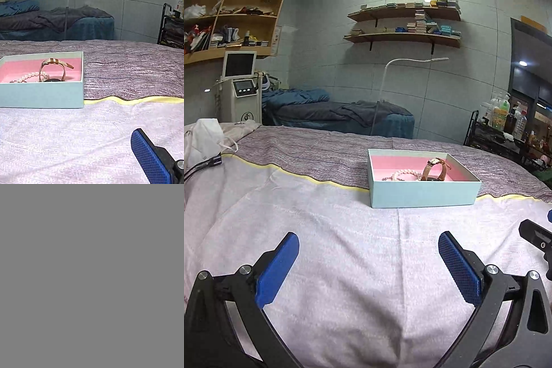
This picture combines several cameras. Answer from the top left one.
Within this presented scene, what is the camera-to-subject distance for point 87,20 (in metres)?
1.05

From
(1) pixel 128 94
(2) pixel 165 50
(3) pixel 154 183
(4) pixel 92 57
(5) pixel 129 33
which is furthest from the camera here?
(5) pixel 129 33

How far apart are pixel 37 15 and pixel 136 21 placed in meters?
0.87

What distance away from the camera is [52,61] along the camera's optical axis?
0.30m

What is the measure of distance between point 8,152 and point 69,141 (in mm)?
80

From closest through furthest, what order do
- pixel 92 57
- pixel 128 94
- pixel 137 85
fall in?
pixel 128 94 → pixel 137 85 → pixel 92 57

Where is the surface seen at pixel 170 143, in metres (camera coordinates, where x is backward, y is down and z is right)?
(-0.190, 0.066, 0.102)

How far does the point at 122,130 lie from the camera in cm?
21.9

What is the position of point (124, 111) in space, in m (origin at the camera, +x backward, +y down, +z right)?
(-0.259, 0.030, 0.052)

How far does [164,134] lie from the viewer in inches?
7.97

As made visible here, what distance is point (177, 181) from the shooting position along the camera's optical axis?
0.06 m

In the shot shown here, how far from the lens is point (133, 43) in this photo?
593 millimetres

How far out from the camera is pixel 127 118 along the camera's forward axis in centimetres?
24.4

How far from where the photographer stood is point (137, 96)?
290 millimetres

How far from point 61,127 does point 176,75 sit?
12.41 inches

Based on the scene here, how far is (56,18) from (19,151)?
1011 mm

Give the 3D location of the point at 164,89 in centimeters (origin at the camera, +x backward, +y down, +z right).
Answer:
(-29.8, -0.2, 14.0)

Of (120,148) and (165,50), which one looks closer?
(120,148)

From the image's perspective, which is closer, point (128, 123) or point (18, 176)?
point (18, 176)

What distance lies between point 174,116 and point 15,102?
0.26 metres

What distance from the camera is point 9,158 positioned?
0.562 ft

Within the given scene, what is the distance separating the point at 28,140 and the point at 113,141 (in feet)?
0.36
